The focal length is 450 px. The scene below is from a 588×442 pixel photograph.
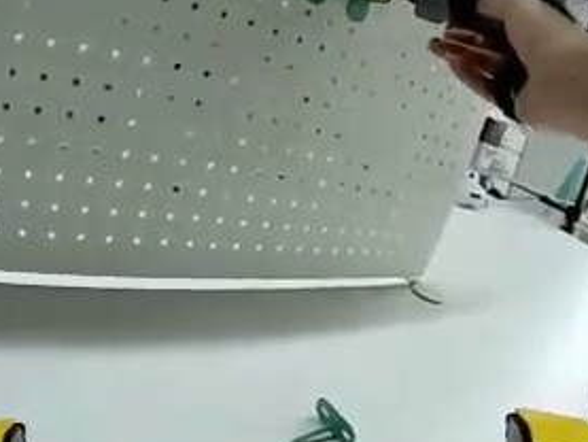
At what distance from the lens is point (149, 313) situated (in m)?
0.37

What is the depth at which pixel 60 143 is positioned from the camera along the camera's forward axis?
31.0 centimetres

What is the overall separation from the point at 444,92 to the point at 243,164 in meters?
0.27

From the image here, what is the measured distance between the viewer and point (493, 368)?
0.46 meters

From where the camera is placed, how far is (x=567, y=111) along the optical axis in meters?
0.21

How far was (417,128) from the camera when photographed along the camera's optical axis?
1.650 feet

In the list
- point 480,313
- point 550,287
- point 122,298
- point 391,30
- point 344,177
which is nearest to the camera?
point 122,298

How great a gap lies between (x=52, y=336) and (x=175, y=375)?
99 mm

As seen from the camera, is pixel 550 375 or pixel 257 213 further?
pixel 550 375

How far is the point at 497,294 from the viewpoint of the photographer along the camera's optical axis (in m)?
0.70

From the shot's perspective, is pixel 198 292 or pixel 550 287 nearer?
pixel 198 292

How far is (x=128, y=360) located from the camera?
12.15 inches

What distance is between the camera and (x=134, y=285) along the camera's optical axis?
0.40 metres

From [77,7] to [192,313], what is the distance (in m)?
0.28

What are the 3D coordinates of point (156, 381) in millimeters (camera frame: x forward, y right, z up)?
(298, -98, -116)

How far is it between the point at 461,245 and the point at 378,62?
0.61m

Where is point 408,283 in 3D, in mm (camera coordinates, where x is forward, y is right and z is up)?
(627, 165, -90)

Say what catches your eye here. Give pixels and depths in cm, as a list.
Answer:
- pegboard [90, 73]: 30.0 cm
- white table [111, 392]: 27.2 cm
